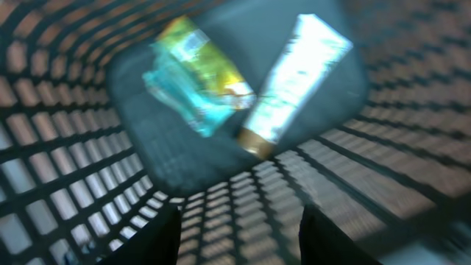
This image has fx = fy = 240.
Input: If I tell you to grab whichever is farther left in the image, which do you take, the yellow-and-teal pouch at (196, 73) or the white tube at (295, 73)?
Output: The yellow-and-teal pouch
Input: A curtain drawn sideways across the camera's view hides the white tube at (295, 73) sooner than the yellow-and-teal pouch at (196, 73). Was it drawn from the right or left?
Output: Right
